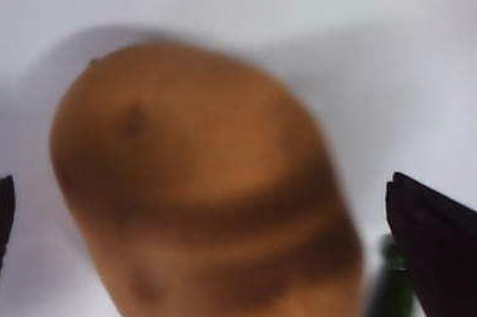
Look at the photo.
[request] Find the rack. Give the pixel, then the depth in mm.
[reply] Can't see any rack.
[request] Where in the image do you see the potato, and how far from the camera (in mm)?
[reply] column 207, row 210, 123 millimetres
